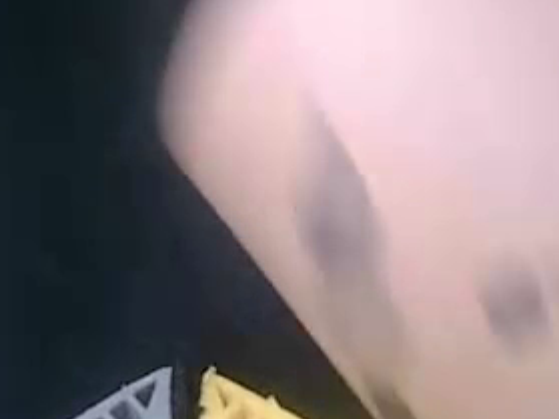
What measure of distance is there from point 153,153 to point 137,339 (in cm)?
2.9

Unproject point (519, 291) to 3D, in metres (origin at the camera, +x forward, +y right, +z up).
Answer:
(0.099, 0.026, -0.009)

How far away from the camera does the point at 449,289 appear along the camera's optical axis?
104mm

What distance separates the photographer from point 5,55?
0.473 ft

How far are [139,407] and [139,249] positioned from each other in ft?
0.105

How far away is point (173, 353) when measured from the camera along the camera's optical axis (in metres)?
0.141

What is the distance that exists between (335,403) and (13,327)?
0.051 m

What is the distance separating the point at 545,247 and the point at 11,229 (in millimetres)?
83

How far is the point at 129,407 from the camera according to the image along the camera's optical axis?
0.118 metres

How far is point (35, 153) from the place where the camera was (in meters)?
0.143

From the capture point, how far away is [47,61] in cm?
14.5

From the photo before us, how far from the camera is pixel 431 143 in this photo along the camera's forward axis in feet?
0.347

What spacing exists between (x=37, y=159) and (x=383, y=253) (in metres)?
0.062

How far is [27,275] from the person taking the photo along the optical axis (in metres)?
0.141

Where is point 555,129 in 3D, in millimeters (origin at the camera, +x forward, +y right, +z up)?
(99, 30, 9)

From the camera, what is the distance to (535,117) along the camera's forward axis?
3.93 inches

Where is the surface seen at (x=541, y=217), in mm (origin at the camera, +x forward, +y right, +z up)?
(98, 28, -1)
